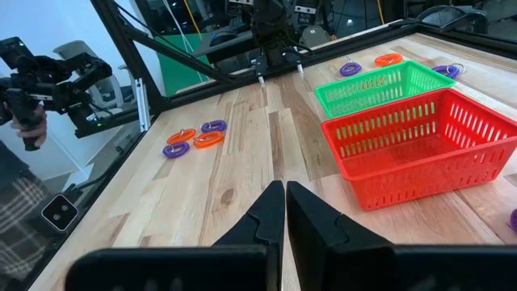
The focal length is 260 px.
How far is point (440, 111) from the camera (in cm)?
31.1
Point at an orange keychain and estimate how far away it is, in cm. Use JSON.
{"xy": [208, 138], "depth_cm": 51.6}
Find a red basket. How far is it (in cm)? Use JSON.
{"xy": [424, 145], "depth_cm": 31.8}
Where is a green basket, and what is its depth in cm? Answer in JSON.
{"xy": [406, 79], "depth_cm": 39.4}
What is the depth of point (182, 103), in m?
0.76
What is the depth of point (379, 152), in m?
0.33
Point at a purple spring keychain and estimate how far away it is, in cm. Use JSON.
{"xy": [174, 150], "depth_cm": 51.6}
